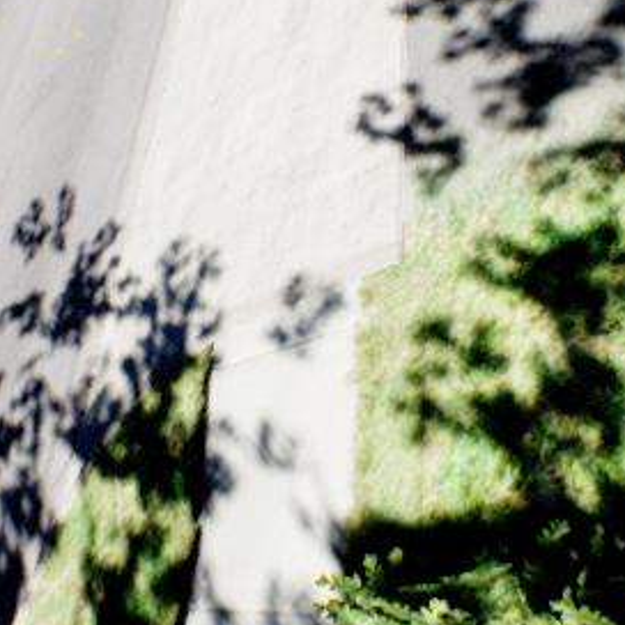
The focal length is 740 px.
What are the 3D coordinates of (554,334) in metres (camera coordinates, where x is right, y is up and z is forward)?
(1.30, -0.10, 4.02)

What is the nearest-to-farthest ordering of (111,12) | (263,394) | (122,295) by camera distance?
1. (263,394)
2. (122,295)
3. (111,12)

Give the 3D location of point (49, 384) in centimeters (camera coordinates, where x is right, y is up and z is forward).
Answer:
(-260, -69, 722)

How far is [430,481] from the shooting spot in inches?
164

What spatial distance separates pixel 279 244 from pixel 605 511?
3121mm

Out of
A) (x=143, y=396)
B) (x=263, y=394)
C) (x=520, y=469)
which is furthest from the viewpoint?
(x=143, y=396)

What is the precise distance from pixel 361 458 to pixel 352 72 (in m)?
3.34

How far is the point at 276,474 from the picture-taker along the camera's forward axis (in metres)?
4.76

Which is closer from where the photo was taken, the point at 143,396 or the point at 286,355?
the point at 286,355

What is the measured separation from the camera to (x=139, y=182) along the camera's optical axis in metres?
7.70

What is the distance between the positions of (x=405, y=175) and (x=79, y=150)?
17.8 feet

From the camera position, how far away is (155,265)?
6.80m

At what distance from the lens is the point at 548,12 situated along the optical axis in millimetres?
4961

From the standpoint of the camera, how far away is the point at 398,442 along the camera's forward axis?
430cm

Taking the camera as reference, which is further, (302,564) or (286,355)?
(286,355)

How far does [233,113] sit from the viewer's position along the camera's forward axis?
22.9 ft

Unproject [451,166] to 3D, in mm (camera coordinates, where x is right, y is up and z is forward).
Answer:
(939, 1006, 4975)

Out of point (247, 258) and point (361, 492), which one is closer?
point (361, 492)

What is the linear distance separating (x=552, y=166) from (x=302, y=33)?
332cm

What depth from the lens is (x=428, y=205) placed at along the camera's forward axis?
4969 millimetres

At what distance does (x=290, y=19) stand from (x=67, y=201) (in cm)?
356

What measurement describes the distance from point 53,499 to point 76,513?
21.5 inches

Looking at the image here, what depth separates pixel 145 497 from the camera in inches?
216
